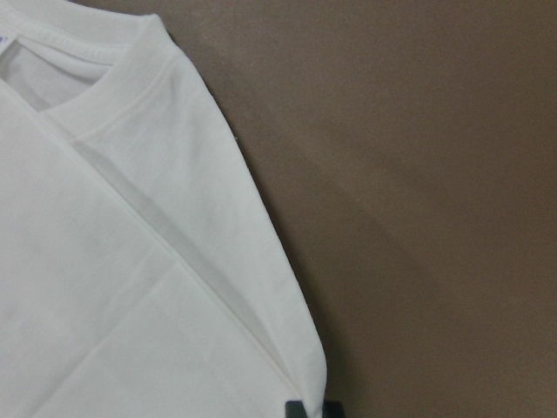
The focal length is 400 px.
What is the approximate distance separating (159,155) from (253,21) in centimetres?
8.1

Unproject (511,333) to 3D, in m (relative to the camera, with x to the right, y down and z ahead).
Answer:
(0.098, 0.053, 0.170)

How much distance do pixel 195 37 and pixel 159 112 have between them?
4.2 cm

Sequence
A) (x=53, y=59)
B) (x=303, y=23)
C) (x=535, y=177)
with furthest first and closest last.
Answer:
(x=53, y=59), (x=303, y=23), (x=535, y=177)

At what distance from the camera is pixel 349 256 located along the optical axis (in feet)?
0.601

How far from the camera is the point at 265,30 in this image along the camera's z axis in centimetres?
19.7

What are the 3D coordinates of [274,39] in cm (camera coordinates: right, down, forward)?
(-0.2, -8.2, 19.6)

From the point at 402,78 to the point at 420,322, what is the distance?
110 mm

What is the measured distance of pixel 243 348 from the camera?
181mm

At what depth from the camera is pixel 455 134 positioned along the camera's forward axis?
0.179 meters

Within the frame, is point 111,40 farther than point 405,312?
Yes

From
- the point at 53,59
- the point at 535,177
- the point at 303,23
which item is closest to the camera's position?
the point at 535,177

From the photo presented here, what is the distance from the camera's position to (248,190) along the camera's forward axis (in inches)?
7.48

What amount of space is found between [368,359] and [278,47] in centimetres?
15.1

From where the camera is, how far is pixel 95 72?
210 mm

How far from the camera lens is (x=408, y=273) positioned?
179 mm

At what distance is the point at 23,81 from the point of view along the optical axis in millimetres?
216

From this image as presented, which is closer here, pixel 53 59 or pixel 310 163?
pixel 310 163

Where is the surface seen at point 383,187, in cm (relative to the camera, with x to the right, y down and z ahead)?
(4.7, -0.9, 18.3)

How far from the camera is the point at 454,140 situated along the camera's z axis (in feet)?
0.587

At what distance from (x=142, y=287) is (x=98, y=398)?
0.191 ft

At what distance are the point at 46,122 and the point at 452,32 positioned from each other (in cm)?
20.6
